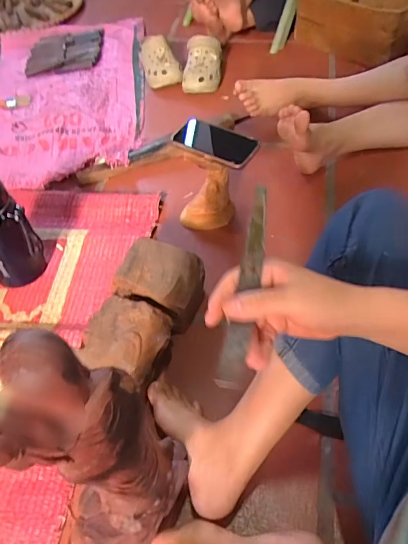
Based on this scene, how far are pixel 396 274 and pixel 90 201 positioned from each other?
25.98 inches

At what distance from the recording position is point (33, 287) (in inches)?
31.57

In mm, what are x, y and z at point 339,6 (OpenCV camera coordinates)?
(353, -694, 1163)

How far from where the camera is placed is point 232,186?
0.886m

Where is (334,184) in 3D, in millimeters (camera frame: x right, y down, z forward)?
(294, -196, 986)

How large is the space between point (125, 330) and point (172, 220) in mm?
326

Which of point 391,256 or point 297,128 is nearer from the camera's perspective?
point 391,256

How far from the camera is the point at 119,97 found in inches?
45.52

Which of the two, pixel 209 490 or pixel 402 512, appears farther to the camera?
pixel 209 490

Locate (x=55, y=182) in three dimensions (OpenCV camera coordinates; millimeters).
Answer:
(-333, -200, 961)

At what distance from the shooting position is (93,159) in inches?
37.49

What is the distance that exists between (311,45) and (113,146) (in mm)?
669

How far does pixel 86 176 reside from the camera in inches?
37.42

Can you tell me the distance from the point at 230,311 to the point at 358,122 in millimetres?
780

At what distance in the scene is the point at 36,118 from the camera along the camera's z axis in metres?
1.106

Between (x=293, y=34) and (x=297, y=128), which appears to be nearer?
(x=297, y=128)

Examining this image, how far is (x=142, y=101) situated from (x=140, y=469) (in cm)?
99.7

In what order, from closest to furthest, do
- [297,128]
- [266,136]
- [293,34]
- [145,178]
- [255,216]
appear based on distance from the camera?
[255,216], [297,128], [145,178], [266,136], [293,34]

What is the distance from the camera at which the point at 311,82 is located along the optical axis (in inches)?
39.34

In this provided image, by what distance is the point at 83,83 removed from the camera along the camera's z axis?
3.918 feet

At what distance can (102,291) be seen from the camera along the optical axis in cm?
79.5

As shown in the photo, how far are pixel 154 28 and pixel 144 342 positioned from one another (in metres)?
1.474

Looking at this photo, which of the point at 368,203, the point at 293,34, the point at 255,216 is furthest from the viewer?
the point at 293,34
